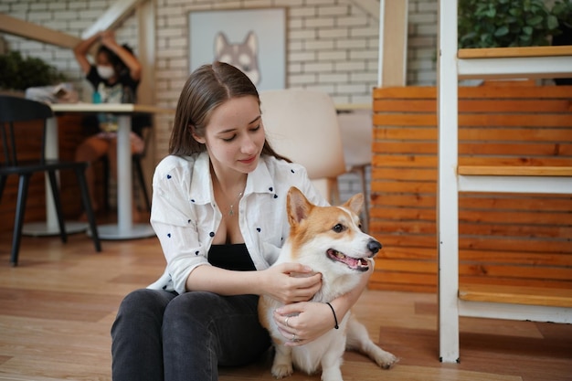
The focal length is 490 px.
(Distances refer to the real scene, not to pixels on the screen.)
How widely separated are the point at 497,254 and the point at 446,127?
0.86m

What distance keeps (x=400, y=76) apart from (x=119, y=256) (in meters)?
1.85

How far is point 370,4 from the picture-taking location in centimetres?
436

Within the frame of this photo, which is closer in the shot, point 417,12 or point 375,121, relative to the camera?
point 375,121

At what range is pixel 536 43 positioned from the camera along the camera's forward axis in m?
2.34

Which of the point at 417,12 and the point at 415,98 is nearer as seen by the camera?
the point at 415,98

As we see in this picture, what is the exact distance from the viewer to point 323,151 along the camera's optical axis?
225 centimetres

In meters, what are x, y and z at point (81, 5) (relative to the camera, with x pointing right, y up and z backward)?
(-2.05, 1.85, -4.92)

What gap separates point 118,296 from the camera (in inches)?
82.2

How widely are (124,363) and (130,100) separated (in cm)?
346

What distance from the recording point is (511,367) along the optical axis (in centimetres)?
143

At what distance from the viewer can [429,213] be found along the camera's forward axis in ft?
7.10

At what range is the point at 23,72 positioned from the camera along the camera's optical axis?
3.89m

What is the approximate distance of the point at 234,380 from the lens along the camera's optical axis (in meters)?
1.36

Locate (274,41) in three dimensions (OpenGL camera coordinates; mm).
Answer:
(-107, 1391, -4578)

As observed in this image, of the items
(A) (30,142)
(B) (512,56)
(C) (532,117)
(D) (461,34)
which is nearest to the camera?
(B) (512,56)

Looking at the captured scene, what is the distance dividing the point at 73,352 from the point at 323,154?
4.23 ft

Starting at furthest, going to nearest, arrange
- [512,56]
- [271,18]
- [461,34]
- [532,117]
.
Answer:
[271,18] → [461,34] → [532,117] → [512,56]

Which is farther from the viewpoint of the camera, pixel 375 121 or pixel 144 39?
pixel 144 39

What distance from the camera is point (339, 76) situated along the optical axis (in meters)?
4.51

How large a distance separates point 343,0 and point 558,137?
292 centimetres

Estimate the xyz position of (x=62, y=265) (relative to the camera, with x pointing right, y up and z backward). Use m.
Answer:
(-1.19, -0.40, -2.62)

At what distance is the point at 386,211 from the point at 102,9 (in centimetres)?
402
